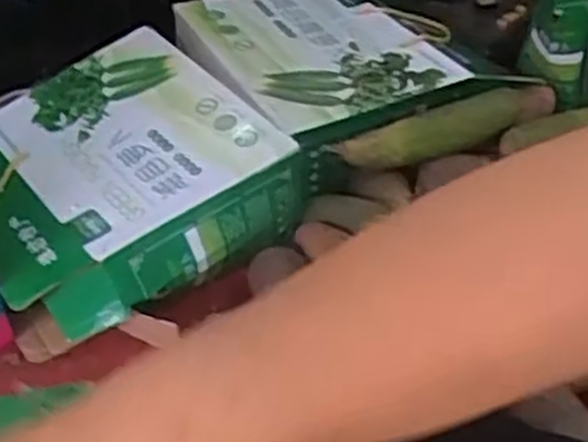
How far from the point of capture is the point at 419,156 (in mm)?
1041

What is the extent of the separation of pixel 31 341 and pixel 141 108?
1.032 ft

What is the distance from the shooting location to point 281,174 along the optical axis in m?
0.971

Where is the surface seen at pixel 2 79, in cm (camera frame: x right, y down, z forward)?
(-53.8, -26.1, 158.5)

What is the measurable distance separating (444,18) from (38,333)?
0.794 meters

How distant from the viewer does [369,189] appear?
1049 millimetres

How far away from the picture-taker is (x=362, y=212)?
101.5cm

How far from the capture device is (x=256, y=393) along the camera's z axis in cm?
23.1

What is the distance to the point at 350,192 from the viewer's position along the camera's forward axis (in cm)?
105.9

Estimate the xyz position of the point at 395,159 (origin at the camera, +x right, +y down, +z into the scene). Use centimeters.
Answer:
(12.2, -7.4, 103.8)

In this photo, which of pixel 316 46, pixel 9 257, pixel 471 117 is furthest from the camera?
pixel 316 46

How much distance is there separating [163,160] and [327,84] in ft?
0.810

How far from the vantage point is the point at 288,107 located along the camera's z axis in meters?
1.043

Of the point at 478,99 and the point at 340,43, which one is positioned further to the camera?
the point at 340,43

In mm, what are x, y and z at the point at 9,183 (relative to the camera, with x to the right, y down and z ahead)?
(-339, -45, 1022)

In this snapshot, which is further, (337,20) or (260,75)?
(337,20)

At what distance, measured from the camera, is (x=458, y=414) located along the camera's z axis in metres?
0.271

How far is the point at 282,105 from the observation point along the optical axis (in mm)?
1046

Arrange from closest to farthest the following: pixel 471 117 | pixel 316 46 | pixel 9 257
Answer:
pixel 9 257 → pixel 471 117 → pixel 316 46

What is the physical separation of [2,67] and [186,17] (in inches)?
20.41

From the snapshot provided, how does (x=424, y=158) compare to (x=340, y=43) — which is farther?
(x=340, y=43)

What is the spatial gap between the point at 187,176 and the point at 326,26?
0.393 meters

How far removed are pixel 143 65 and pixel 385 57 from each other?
321mm
